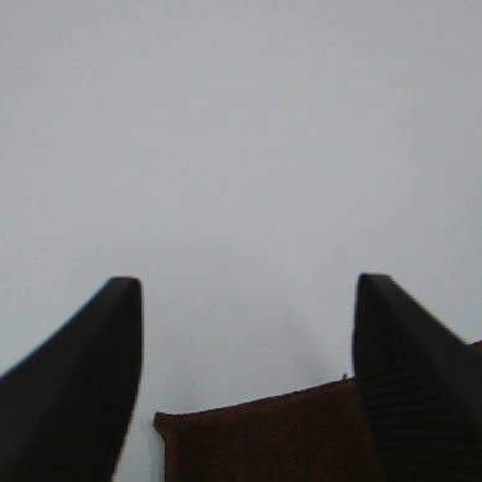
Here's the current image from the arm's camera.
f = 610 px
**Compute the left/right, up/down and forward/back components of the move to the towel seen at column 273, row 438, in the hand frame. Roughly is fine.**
1 centimetre right / 11 centimetres down / 8 centimetres forward

